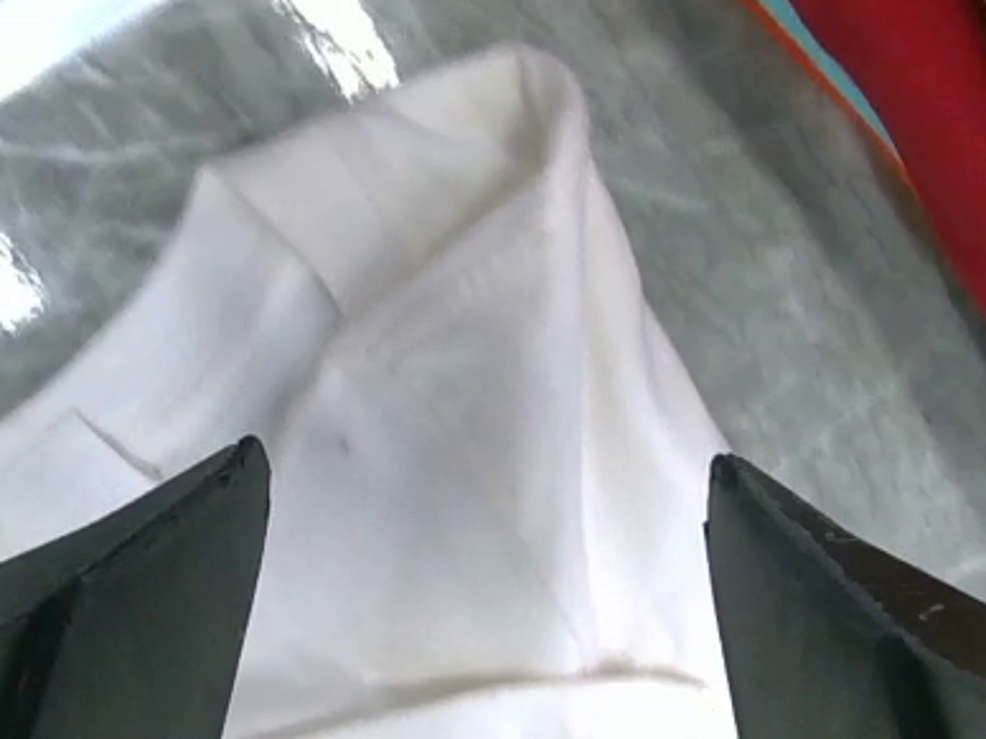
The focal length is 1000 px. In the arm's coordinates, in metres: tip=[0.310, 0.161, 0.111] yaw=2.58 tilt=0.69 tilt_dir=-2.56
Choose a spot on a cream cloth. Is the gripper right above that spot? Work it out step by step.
Cream cloth: at (453, 575)
Where the gripper would land: (368, 322)
Gap right in the picture ≈ 0.017 m
Gap up in the picture ≈ -0.063 m
Picture right, in the arm's axes = (cos(yaw), sin(yaw)) = (cos(2.58), sin(2.58)) = (-0.846, 0.533)
Picture up, in the arm's axes = (-sin(yaw), cos(yaw)) = (-0.533, -0.846)
Move = gap right · picture right + gap up · picture up = 0.017 · (-0.846, 0.533) + (-0.063) · (-0.533, -0.846) = (0.019, 0.062) m
Goal = tip + move = (0.310, 0.161) + (0.019, 0.062) = (0.329, 0.223) m
Length of the move = √(0.019² + 0.062²) = 0.065 m
Lined up (within 0.02 m)? 0.065 ≥ 0.02, so no
